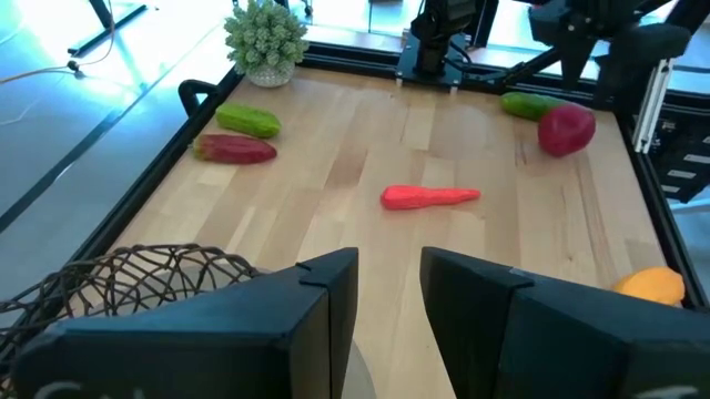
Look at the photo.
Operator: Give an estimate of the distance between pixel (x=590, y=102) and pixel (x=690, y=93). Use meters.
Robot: Roughly 0.212 meters
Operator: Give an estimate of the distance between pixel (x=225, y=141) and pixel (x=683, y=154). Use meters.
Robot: Roughly 0.887 meters
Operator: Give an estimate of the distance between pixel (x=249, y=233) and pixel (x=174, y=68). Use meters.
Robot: Roughly 2.420 meters
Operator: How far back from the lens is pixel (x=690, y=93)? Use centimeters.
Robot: Roughly 71.5 centimeters
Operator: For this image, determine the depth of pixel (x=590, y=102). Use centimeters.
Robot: Roughly 70.1 centimeters
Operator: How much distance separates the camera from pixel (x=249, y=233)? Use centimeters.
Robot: Roughly 48.9 centimeters
